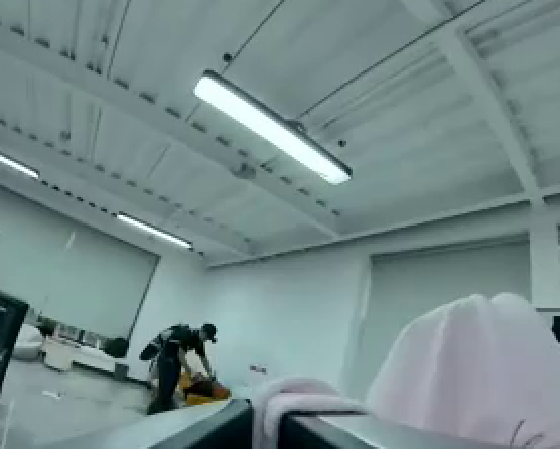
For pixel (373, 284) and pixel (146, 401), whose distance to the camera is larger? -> pixel (146, 401)
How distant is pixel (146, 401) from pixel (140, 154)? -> 3.75m
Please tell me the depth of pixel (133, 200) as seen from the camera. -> 3.99m
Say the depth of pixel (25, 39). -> 1.81m
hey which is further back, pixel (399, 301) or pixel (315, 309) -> pixel (315, 309)
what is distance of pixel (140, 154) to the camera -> 3.22m
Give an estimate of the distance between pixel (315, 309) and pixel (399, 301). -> 1.04m
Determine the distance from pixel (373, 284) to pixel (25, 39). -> 3.99m
